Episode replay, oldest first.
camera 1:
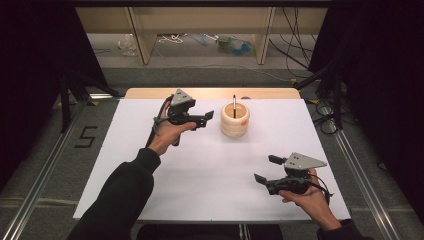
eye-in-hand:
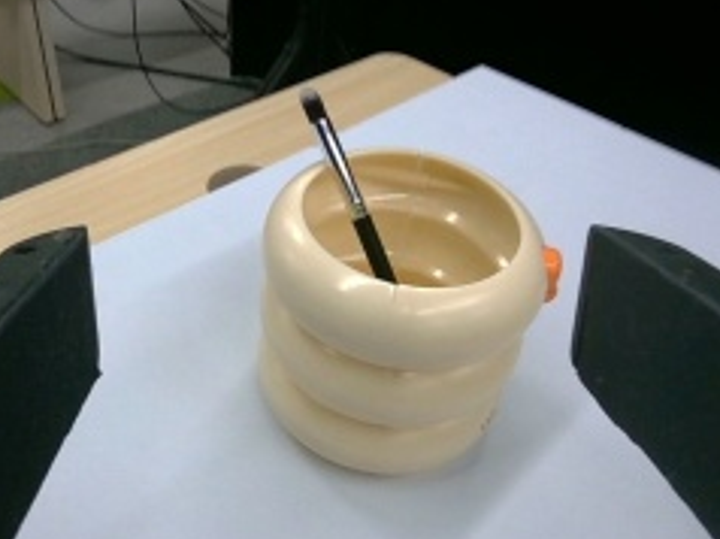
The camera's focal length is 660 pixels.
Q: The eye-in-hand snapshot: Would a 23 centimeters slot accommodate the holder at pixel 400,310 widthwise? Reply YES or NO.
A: YES
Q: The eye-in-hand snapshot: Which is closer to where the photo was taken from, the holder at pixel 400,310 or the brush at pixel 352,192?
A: the holder
